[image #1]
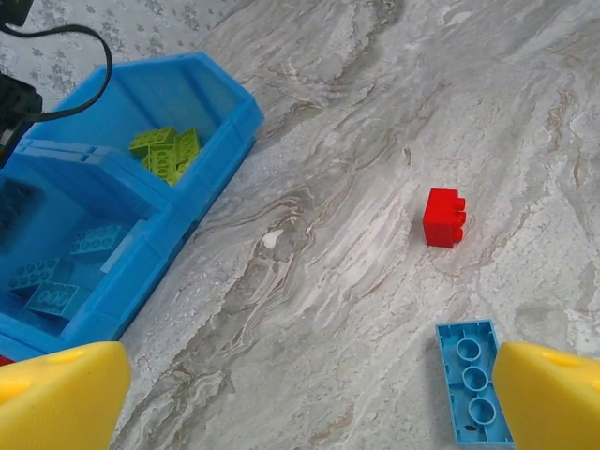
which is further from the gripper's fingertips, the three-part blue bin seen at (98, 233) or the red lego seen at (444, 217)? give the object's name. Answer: The three-part blue bin.
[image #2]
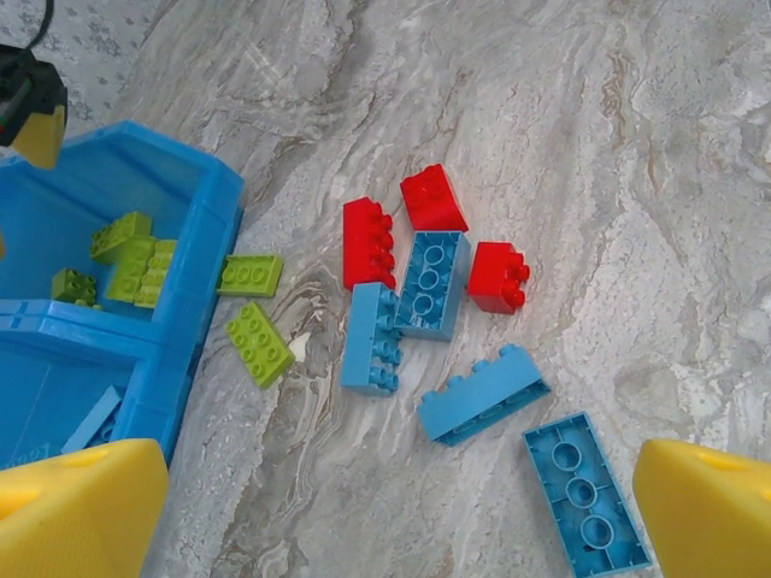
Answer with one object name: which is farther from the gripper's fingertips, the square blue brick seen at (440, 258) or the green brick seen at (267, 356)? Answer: The green brick.
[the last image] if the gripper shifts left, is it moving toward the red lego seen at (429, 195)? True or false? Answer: False.
